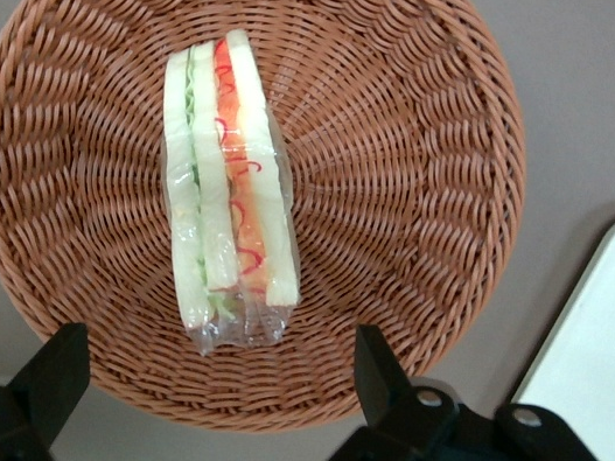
Relative to the gripper, the woven basket at (391, 96) is on the right.
In the pointing direction, the distance still to close between the jaws and the woven basket at (391, 96) is 11.9 cm.
